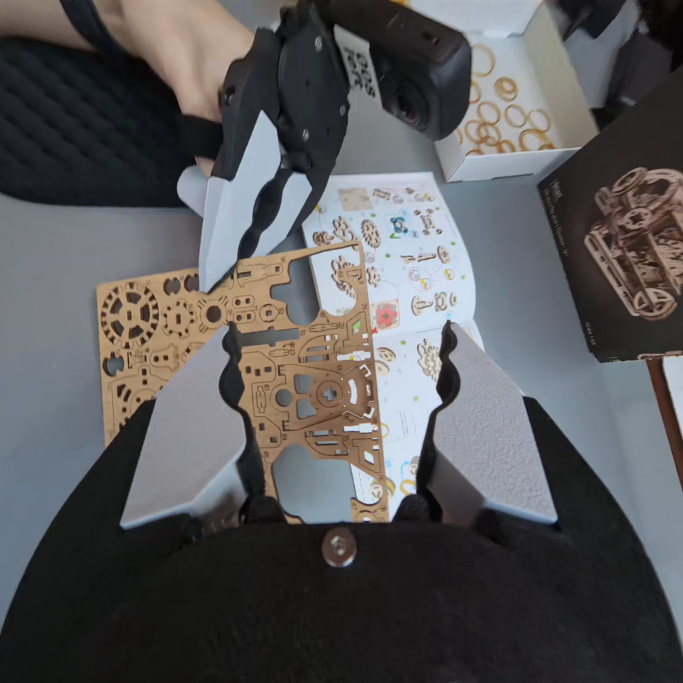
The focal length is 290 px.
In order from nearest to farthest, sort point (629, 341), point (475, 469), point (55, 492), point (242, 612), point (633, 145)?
1. point (242, 612)
2. point (475, 469)
3. point (55, 492)
4. point (633, 145)
5. point (629, 341)

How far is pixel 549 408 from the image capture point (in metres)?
0.272

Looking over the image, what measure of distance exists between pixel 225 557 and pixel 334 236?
0.758 feet

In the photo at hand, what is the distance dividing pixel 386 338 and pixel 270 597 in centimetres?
21.4

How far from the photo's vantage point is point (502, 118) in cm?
32.1

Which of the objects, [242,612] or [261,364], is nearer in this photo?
[242,612]

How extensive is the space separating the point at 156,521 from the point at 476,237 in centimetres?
31.8

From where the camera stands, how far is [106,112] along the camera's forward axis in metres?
0.216

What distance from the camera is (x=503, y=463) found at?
0.067 meters

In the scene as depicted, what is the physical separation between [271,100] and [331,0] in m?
0.063

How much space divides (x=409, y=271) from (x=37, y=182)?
10.74 inches

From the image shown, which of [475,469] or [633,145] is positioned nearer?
[475,469]

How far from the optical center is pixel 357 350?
16.0cm

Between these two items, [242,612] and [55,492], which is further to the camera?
[55,492]

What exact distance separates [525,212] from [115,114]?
372 millimetres

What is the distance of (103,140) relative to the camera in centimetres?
21.2

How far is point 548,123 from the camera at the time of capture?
1.091ft

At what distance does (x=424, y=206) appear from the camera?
27.3cm

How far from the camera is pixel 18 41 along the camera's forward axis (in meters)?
0.210

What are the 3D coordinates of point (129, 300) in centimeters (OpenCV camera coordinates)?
(-14.0, -2.7, 19.5)

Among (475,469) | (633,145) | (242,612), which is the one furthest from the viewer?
(633,145)

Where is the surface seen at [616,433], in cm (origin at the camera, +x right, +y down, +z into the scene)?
(27.0, 9.0, 28.3)

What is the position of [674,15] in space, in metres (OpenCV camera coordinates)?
(0.843, -0.823, 0.732)
